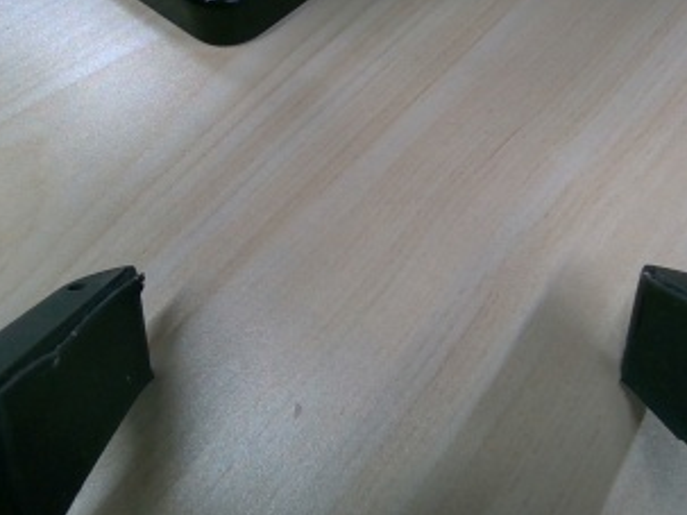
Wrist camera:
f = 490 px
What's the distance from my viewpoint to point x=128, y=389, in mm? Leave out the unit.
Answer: 79
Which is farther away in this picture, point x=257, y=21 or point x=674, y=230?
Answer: point x=257, y=21
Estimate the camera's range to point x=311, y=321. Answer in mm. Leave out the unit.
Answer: 102
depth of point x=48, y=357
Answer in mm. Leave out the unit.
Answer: 62
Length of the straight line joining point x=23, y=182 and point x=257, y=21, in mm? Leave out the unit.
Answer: 73
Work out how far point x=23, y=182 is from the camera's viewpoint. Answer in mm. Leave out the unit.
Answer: 115
